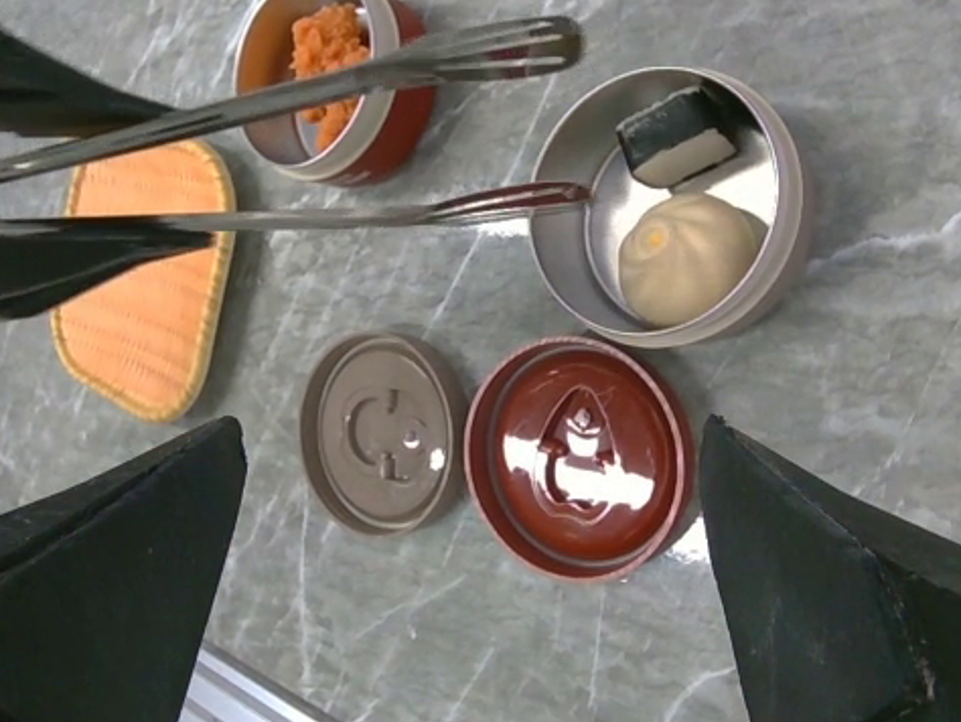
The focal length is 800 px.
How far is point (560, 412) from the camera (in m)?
0.396
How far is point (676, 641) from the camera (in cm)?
36.8
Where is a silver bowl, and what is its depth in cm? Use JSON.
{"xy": [576, 244], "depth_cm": 37.6}
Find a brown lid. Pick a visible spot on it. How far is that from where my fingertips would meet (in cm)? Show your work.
Where the fingertips would meet: at (467, 439), depth ≈ 14.9 cm
Brown lid: at (384, 406), depth ≈ 45.9 cm
Forward = object depth - fingertip depth = 45.9 - 14.9 = 31.0 cm
Right of the fingertips ≈ -5.9 cm
Down from the fingertips ≈ 2.0 cm
Total distance = sqrt(forward^2 + right^2 + down^2) = sqrt(31.0^2 + (-5.9)^2 + 2.0^2) = 31.6 cm
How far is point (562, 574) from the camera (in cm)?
38.3
